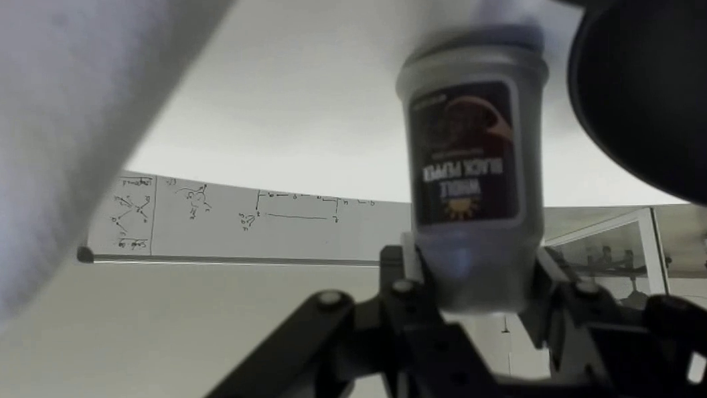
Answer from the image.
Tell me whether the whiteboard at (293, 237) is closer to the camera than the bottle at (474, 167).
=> No.
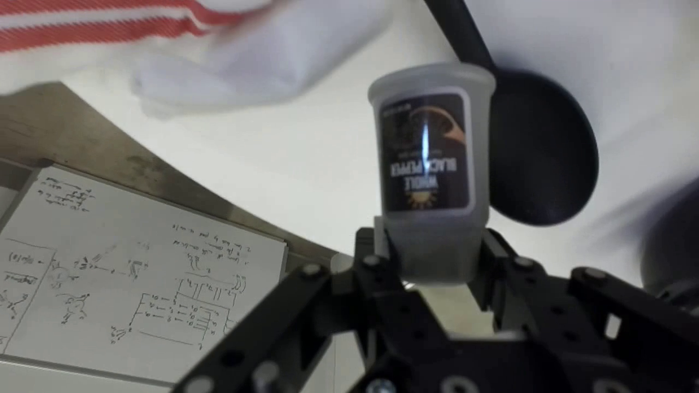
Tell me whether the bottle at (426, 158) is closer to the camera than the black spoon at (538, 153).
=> Yes.
